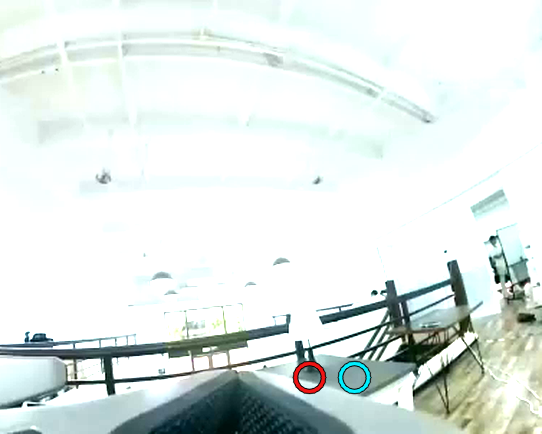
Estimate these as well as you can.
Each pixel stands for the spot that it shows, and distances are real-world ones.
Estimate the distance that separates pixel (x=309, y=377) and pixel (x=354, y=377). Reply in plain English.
0.254m or so.
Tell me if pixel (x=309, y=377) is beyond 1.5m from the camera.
No.
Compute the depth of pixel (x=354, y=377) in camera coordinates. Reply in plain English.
Pixel (x=354, y=377) sits about 0.876m away.
